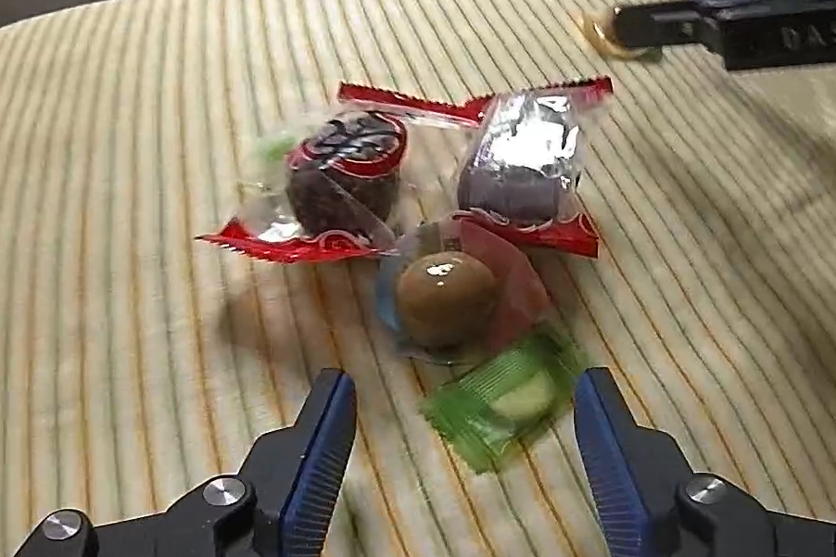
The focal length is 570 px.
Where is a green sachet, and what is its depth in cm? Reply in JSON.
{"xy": [500, 403], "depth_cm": 14.6}
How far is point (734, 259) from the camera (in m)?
0.197
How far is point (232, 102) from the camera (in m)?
0.202
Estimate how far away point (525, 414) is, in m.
0.145
